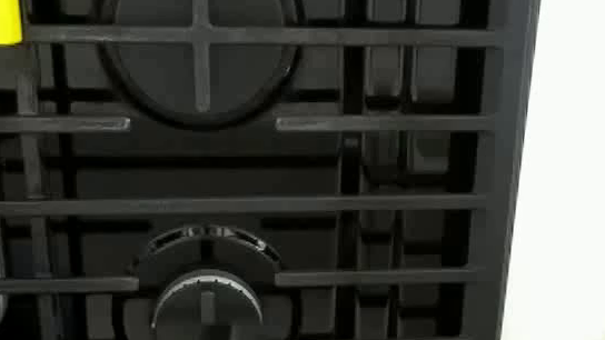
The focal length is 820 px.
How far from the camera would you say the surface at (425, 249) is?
Close to 55.4 cm.
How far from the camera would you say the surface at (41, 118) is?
Close to 49.1 cm.
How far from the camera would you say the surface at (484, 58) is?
Close to 52.0 cm.
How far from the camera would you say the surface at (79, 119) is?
Close to 49.4 cm.
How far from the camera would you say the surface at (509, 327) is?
Close to 59.8 cm.
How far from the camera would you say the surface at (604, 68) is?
Close to 55.8 cm.
